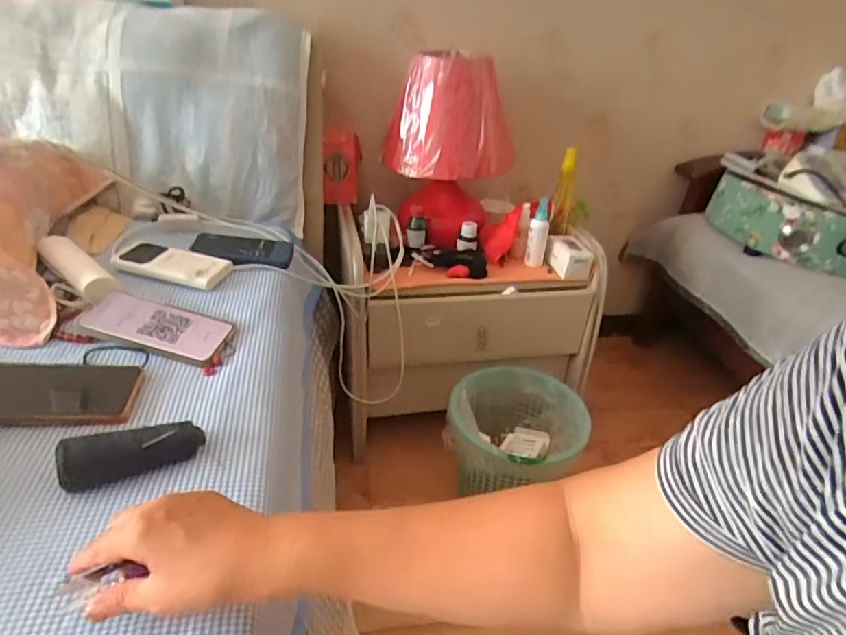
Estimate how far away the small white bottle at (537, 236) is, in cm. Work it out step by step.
Opposite edges: (543, 197), (532, 267)
Real size: about 14.1 cm
Size in pixels = sqrt((543 - 532)^2 + (267 - 197)^2) = 71 px
Focal length: about 520 px
Distance from the camera = focal length * real size / size in pixels = 520 * 14.1 / 71 = 103.3 cm
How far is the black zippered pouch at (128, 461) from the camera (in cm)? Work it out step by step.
Opposite edges: (55, 464), (206, 442)
Real size: about 12.9 cm
Size in pixels = sqrt((206 - 55)^2 + (464 - 442)^2) = 153 px
Distance from the camera = focal length * real size / size in pixels = 520 * 12.9 / 153 = 43.8 cm
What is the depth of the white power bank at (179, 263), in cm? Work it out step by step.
Opposite edges: (118, 252), (226, 277)
Real size: about 15.4 cm
Size in pixels = sqrt((226 - 118)^2 + (277 - 252)^2) = 111 px
Distance from the camera = focal length * real size / size in pixels = 520 * 15.4 / 111 = 72.1 cm
